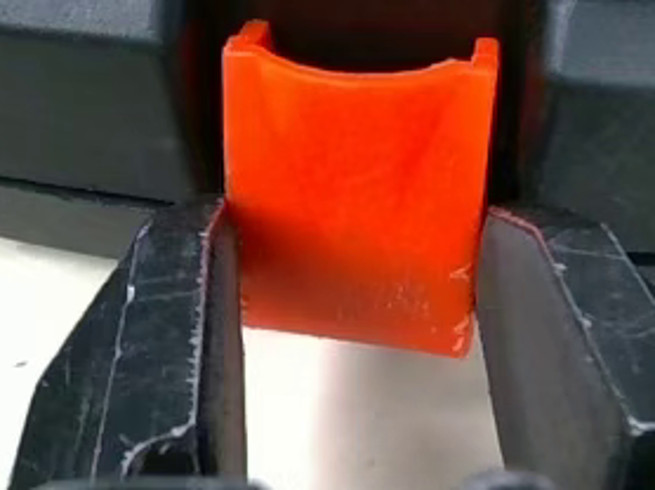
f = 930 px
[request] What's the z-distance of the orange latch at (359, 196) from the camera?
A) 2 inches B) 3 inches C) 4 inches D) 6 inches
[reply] C
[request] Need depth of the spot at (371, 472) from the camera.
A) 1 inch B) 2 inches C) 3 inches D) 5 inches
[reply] D
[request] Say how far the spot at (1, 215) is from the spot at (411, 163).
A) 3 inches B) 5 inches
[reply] A
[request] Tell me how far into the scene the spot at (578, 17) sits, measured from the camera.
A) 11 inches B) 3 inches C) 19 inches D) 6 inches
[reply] B
